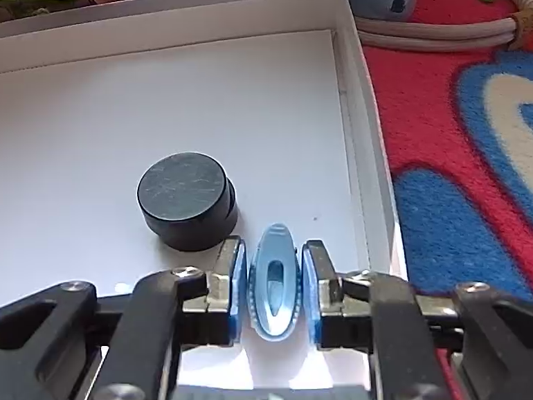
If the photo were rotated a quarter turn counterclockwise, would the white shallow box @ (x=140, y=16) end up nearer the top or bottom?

bottom

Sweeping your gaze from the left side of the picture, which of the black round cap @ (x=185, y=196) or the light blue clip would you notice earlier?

the black round cap

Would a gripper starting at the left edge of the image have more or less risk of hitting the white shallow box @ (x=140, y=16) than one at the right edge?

more

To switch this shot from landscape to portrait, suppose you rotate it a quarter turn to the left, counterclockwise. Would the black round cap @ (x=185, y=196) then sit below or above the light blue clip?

below

